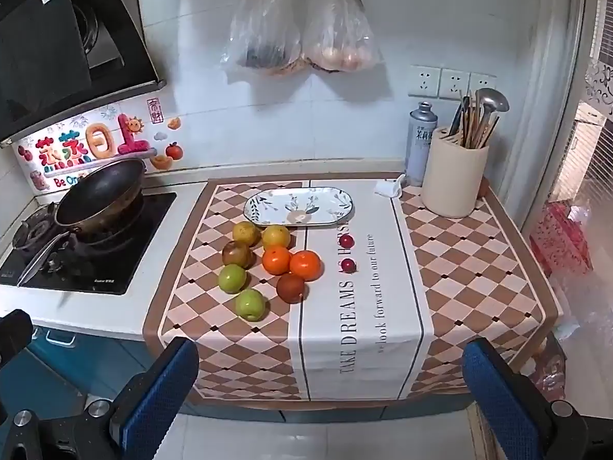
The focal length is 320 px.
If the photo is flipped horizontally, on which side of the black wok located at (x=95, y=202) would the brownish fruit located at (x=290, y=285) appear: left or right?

left

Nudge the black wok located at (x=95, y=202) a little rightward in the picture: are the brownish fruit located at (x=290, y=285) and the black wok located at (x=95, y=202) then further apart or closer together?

closer together

